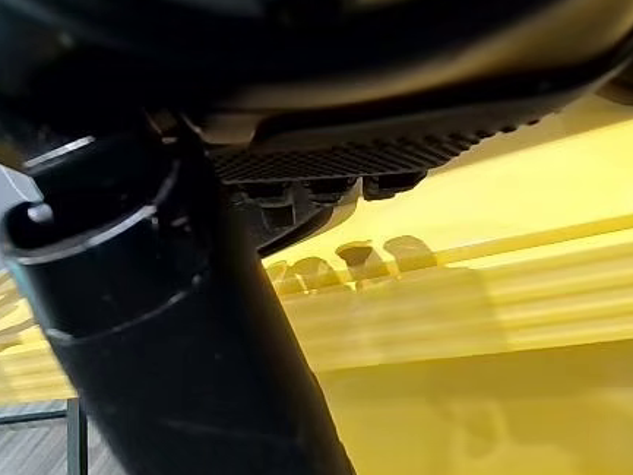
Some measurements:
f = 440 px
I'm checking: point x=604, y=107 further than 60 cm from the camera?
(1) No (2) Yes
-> (1) No
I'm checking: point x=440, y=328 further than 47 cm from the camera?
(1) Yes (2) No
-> (2) No
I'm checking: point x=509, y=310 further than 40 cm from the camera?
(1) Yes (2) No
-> (2) No
